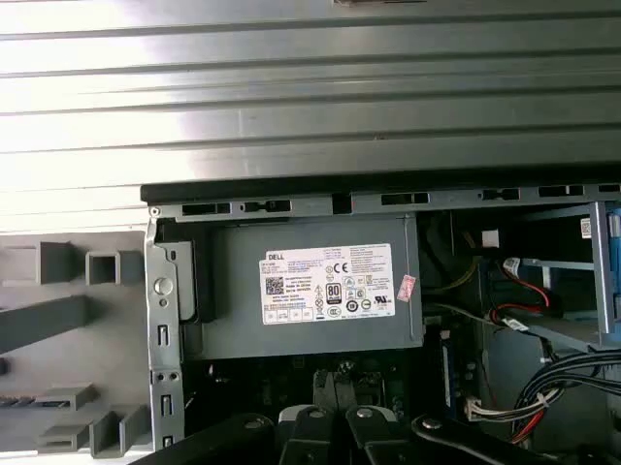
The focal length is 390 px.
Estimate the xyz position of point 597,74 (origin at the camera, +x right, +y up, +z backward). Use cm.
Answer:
(29.5, 16.8, -38.9)

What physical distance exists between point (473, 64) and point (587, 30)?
0.402ft

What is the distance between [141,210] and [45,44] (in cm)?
19.5

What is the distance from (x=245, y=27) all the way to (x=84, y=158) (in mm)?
207

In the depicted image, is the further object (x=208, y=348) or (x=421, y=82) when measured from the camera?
(x=421, y=82)

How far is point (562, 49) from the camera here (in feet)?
1.276

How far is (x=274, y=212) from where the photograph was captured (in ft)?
0.708

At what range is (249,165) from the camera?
38.2cm

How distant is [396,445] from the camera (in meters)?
0.097

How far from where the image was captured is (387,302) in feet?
0.741

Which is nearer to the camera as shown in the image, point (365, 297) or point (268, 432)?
point (268, 432)

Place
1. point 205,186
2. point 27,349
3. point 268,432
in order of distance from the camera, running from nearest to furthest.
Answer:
point 268,432
point 205,186
point 27,349

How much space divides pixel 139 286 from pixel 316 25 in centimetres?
31.4

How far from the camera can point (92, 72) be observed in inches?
15.02

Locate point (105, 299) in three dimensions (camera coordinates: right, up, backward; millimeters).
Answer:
(-197, -60, -369)

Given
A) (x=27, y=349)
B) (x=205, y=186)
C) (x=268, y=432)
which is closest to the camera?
(x=268, y=432)

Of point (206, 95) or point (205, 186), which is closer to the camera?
point (205, 186)

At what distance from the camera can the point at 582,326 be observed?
264mm

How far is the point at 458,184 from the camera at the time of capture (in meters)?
0.218

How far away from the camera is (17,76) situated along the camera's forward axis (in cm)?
38.0

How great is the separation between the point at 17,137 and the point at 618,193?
502 millimetres

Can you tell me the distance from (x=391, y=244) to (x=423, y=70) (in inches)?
9.69

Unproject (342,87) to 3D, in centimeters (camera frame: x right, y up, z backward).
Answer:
(3.3, 15.1, -38.6)
